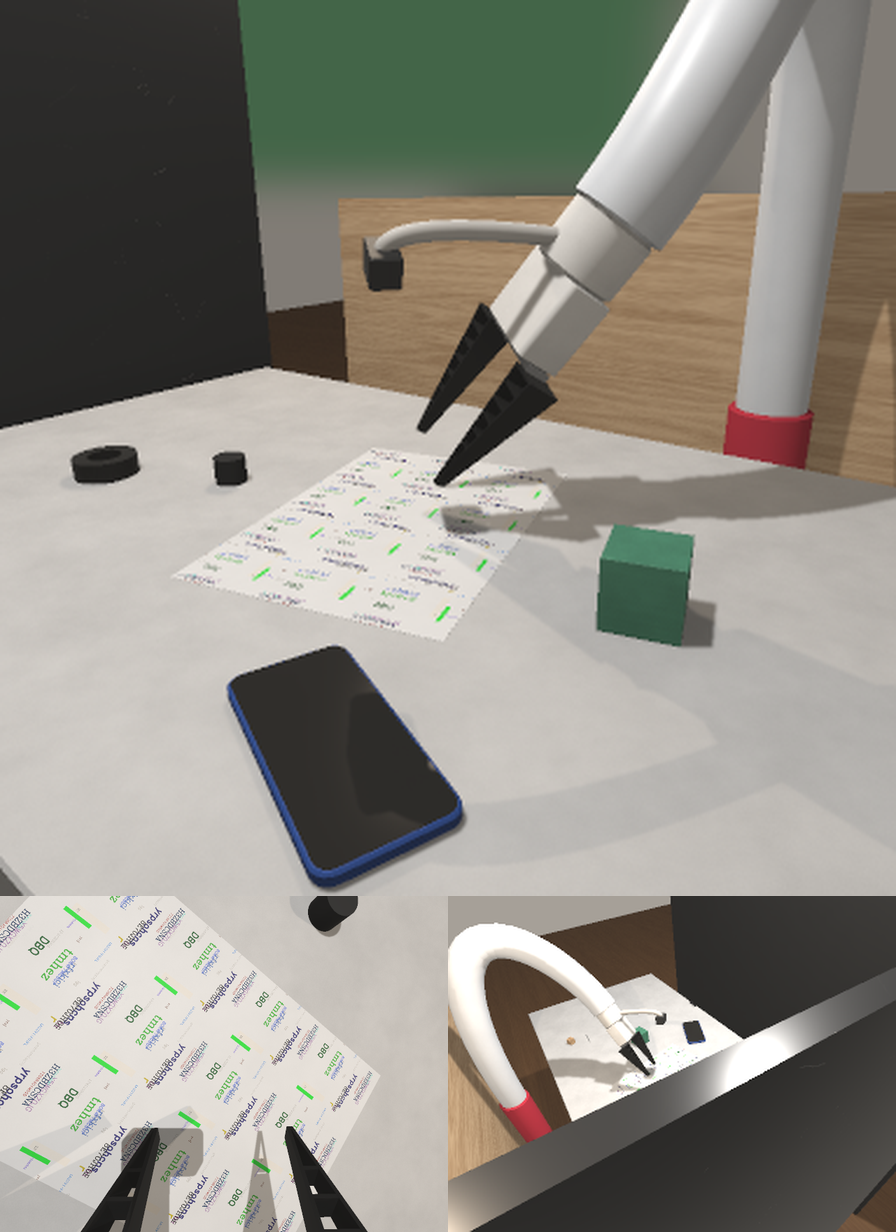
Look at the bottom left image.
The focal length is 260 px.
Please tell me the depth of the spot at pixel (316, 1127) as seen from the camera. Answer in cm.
22.6 cm
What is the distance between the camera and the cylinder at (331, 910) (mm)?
205 mm
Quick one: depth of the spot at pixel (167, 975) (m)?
0.192 m
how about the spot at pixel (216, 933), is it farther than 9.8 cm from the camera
yes
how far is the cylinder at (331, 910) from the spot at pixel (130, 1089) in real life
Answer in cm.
20.3 cm
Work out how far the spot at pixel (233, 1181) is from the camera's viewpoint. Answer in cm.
20.4 cm
